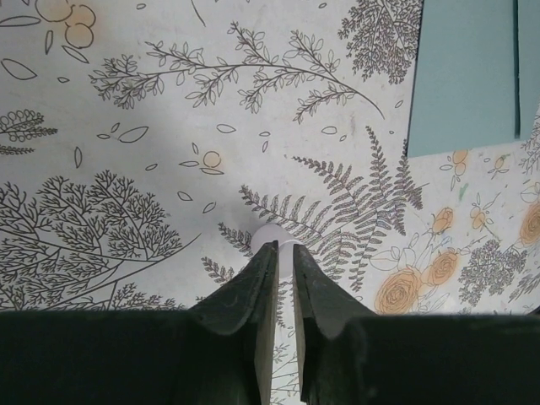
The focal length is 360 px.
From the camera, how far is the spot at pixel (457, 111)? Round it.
8 in
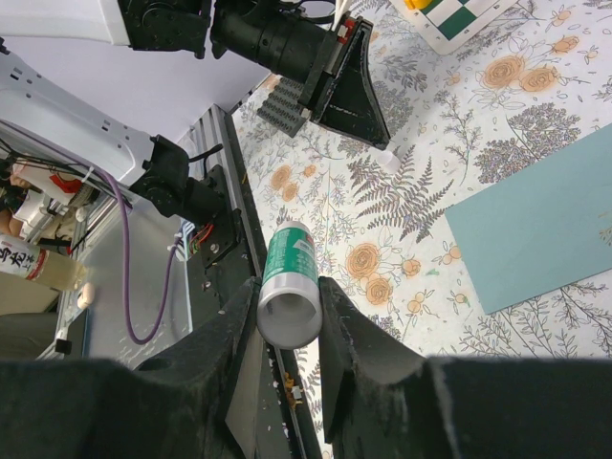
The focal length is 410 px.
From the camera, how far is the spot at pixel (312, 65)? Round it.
15 in
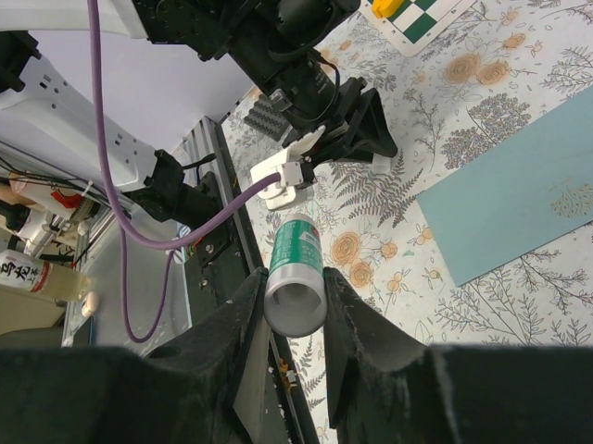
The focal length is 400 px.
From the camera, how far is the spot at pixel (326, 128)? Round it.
14 in
